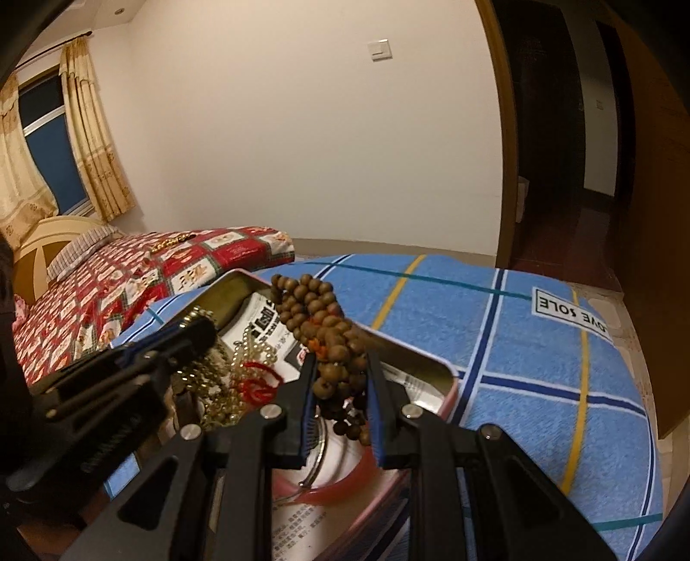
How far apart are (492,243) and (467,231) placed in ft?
0.444

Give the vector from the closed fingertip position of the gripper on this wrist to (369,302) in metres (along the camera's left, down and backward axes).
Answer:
(-0.024, -0.031, -0.079)

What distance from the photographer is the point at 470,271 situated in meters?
0.204

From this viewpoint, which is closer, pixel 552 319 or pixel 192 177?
pixel 552 319

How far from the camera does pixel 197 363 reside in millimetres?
139

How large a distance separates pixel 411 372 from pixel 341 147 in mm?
1182

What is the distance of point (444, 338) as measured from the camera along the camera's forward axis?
0.165 meters

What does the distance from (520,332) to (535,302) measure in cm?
3.4

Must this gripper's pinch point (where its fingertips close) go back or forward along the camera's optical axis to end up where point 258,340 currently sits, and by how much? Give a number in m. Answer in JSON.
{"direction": "forward", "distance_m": 0.076}

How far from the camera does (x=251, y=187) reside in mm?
1468

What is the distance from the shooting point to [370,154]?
104.5cm

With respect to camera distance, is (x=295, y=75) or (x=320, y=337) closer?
(x=320, y=337)

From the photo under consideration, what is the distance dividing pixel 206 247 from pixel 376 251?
1.033 metres

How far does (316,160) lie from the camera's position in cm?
117.6

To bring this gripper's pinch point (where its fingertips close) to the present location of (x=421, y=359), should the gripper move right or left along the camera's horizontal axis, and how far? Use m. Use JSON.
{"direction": "right", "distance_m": 0.040}

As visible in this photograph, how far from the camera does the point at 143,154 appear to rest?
151.5cm

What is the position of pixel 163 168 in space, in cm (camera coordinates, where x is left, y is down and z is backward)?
(148.1, -107.9, -170.7)

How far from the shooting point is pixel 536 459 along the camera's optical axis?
0.086m

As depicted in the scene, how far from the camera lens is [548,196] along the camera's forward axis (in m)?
1.722

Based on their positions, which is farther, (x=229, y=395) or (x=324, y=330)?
(x=229, y=395)

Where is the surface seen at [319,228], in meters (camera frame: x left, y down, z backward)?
(0.101, -0.372, -1.456)

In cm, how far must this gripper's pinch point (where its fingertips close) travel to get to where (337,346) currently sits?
3.2

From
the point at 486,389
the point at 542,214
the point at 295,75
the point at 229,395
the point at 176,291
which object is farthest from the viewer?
the point at 542,214

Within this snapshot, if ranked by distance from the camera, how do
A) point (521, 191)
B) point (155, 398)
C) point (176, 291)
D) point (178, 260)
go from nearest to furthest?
point (155, 398) → point (176, 291) → point (178, 260) → point (521, 191)

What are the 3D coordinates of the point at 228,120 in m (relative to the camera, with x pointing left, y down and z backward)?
(0.632, -1.014, -1.194)

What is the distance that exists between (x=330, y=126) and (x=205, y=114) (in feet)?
2.914

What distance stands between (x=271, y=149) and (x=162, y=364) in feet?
4.661
